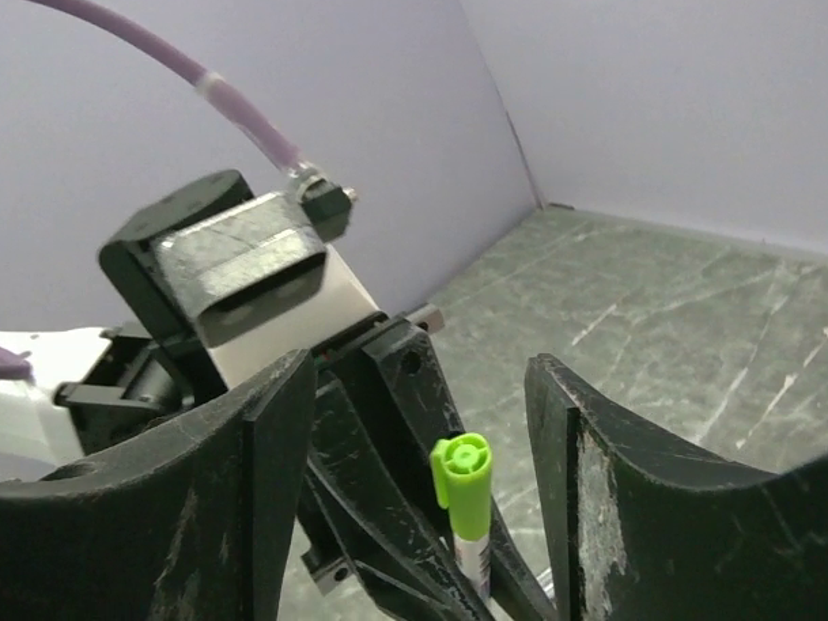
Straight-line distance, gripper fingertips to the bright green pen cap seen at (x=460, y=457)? I'd put it at 1.0 in.
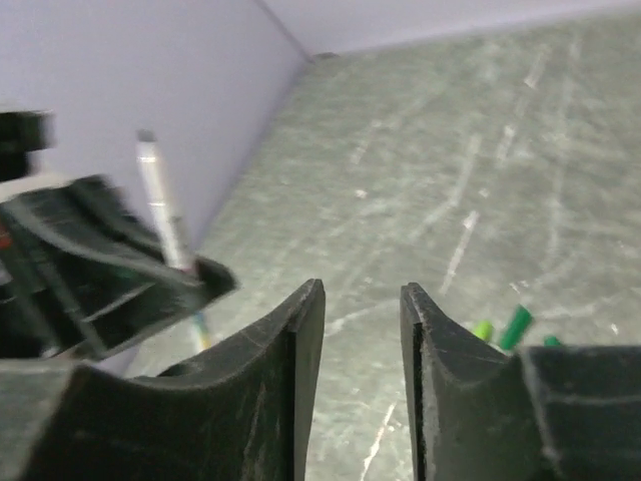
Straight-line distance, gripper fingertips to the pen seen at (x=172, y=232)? I'd put it at 4.7 in.
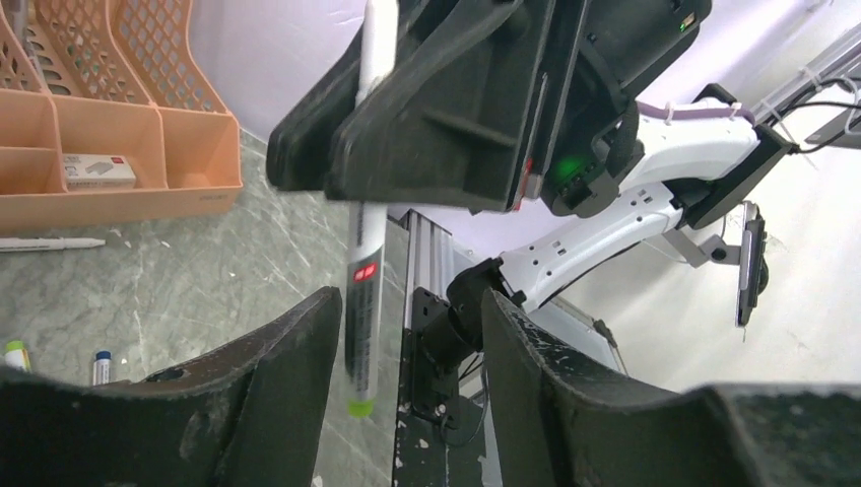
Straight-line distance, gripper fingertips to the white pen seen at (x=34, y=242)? I'd put it at 14.0 in.
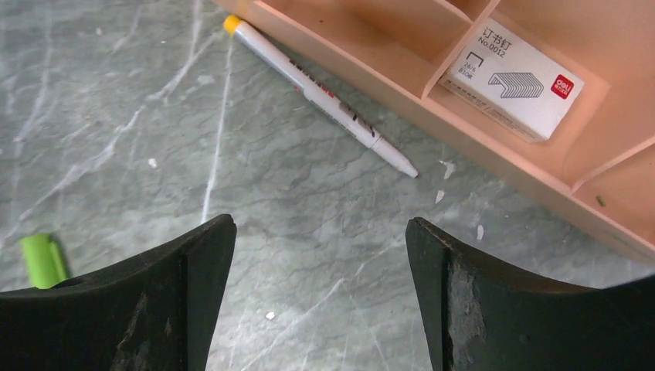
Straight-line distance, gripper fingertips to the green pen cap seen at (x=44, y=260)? I'd put it at 6.1 in.
